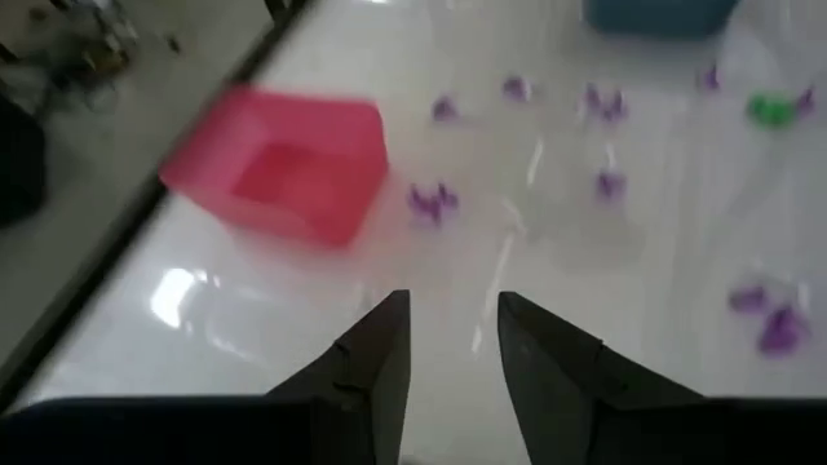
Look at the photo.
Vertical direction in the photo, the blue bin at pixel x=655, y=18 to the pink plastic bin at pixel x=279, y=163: down.
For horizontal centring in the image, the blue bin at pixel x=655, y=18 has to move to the left.
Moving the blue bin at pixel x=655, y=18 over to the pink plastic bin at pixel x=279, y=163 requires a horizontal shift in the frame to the left.
